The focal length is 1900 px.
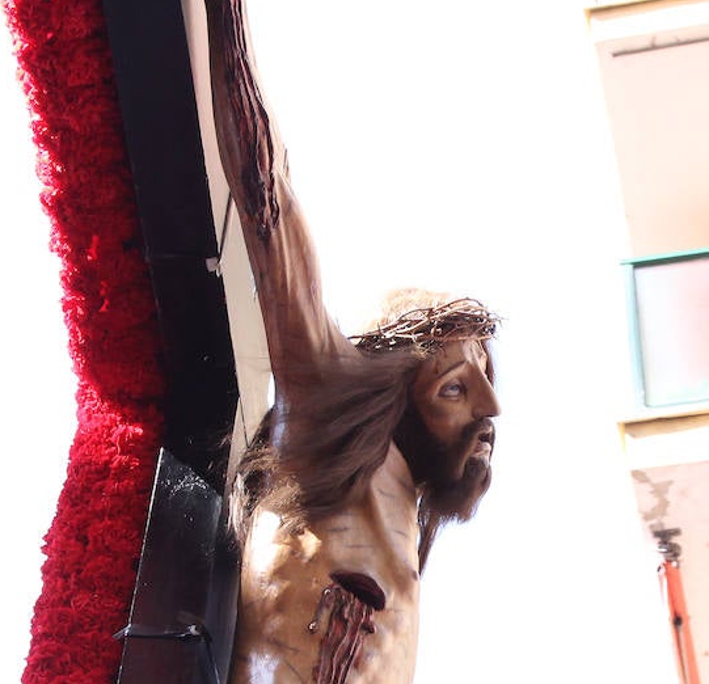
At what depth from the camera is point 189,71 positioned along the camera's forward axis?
4.13 meters

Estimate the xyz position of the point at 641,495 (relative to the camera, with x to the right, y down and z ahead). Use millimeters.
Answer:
(1532, 821, 10060)

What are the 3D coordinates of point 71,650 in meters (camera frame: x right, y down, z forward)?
(-0.59, 0.64, 3.92)

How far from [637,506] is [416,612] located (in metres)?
6.02

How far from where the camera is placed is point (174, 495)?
4.25 m

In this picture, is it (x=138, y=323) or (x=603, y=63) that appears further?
(x=603, y=63)

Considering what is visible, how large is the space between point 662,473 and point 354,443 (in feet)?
19.3

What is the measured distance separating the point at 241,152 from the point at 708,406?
611cm

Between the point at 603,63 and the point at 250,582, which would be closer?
the point at 250,582

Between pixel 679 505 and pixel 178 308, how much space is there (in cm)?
632

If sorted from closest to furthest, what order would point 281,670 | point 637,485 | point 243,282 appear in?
point 281,670 < point 243,282 < point 637,485

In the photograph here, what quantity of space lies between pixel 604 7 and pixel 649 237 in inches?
80.0

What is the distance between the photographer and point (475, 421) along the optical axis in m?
4.64

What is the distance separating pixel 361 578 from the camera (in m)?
4.08

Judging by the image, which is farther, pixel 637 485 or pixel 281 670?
pixel 637 485

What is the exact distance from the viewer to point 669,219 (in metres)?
13.1

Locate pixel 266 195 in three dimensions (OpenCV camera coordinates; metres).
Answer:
(-0.19, -0.32, 4.22)

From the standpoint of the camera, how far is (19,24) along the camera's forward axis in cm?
419

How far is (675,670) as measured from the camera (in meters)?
11.0

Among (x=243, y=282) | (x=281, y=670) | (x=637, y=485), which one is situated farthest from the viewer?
(x=637, y=485)

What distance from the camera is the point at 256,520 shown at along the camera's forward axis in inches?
165

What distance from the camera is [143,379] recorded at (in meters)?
4.37

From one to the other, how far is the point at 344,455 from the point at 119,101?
92 centimetres
